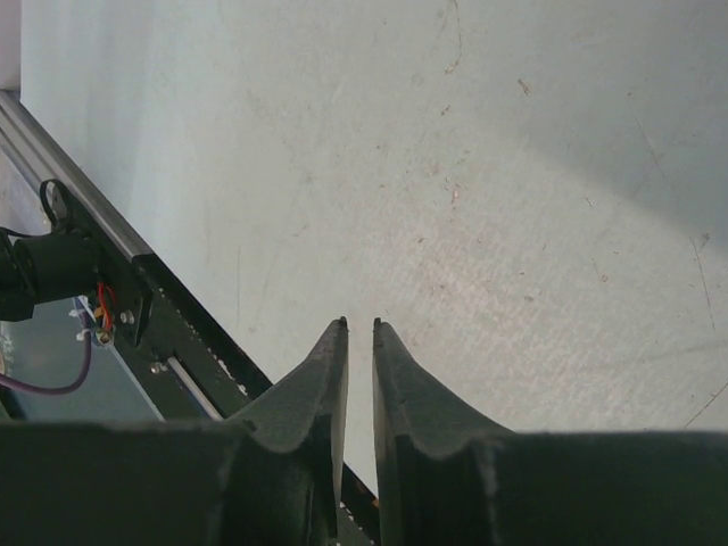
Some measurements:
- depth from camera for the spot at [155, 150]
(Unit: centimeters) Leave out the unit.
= 39.7
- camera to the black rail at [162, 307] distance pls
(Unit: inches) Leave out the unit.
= 17.1
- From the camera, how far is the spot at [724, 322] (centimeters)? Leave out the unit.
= 17.2
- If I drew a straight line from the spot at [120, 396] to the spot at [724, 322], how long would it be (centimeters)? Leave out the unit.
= 54.2
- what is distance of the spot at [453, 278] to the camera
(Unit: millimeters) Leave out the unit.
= 240
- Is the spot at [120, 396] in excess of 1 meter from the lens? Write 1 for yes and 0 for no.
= 0
